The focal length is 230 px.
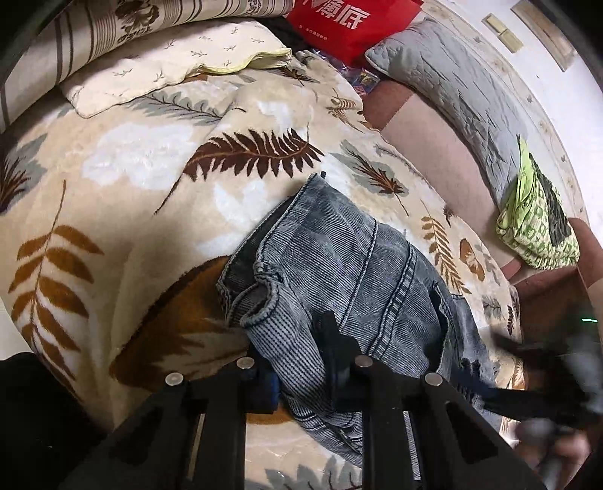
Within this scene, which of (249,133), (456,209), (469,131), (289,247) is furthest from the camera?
(456,209)

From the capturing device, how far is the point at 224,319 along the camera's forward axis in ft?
0.392

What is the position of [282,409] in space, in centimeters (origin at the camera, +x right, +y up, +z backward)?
(-1.1, -8.6, -11.2)

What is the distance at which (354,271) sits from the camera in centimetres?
14.5

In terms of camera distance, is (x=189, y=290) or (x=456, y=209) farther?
(x=456, y=209)

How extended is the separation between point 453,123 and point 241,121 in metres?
0.596

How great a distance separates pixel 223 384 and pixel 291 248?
3.43 inches

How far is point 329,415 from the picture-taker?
0.288 ft

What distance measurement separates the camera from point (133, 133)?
132mm

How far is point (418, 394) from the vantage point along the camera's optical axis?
66mm

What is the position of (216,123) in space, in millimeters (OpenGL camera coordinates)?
(-81, 130, -183)

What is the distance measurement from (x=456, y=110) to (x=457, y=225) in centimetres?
31.2

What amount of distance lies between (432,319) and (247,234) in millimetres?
155

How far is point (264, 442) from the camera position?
98 millimetres

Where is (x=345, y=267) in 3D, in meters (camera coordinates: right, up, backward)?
(0.028, -0.005, -0.144)

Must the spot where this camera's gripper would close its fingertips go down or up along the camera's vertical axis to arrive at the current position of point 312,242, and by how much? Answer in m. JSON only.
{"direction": "up", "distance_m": 0.045}

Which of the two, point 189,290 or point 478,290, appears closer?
point 189,290

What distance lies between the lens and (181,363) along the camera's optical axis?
0.320ft

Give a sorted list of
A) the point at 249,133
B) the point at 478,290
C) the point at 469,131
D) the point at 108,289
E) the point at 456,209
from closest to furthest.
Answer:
the point at 108,289, the point at 249,133, the point at 478,290, the point at 469,131, the point at 456,209

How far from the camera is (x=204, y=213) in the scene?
0.137 meters

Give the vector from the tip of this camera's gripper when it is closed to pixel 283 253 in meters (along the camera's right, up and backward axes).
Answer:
(-0.009, 0.038, -0.004)

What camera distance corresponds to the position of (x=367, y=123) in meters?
0.484

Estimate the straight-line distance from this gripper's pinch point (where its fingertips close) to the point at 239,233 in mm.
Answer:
69

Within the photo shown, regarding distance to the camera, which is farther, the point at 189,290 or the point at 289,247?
the point at 289,247

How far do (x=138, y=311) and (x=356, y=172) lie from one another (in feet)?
0.933

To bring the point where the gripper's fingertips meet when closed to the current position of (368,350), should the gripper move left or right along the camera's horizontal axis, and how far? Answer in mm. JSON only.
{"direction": "right", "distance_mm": 40}

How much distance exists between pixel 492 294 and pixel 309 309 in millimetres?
530
